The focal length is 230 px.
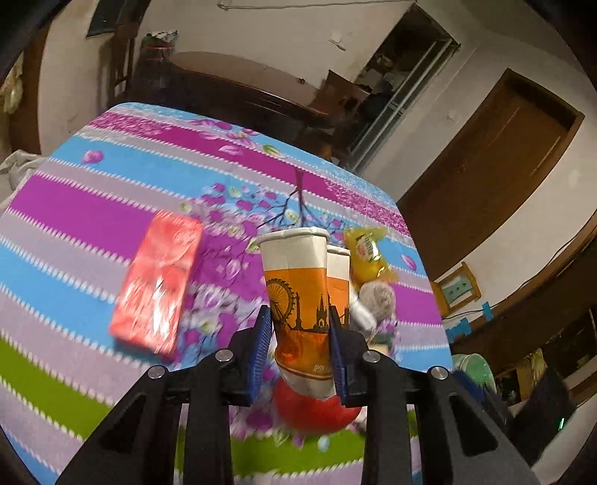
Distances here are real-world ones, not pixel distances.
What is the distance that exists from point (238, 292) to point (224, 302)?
0.068 feet

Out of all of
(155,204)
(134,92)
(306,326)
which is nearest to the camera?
(306,326)

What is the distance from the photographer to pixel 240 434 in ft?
0.498

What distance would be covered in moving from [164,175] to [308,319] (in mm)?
304

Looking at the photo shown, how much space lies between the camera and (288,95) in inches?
34.10

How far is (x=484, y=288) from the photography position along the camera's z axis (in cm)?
108.0

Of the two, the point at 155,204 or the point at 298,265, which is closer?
the point at 298,265

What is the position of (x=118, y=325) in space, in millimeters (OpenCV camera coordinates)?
(-138, 54, 129)

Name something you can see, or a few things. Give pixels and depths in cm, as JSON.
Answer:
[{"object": "orange-and-white paper cup", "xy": [294, 276], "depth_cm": 11.3}]

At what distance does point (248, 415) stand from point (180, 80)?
1093mm

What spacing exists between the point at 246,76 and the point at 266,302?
1111 millimetres

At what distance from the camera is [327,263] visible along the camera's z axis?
5.01 inches

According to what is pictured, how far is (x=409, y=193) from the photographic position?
186.9 centimetres

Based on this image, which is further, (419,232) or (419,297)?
(419,232)

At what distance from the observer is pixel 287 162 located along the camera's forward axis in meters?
0.461

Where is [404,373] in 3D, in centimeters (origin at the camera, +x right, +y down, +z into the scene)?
(3.9, 4.4, 7.0)

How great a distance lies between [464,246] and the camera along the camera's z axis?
1.323 meters

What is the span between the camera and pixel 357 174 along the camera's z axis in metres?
2.421
